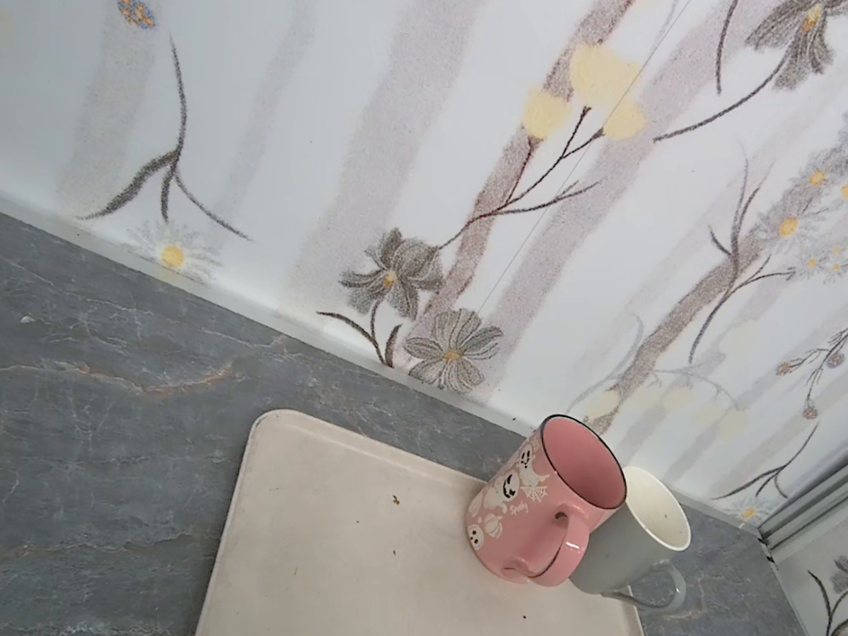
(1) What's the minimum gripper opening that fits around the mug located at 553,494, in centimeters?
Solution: The mug located at 553,494: about 8.8 cm.
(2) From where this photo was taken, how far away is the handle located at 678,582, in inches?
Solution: The camera is 18.7 in from the handle located at 678,582.
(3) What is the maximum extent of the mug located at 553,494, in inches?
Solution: I'd say 5.4 in.
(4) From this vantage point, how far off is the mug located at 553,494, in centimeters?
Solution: The camera is 42.5 cm from the mug located at 553,494.
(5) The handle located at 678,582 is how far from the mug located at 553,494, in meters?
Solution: roughly 0.144 m
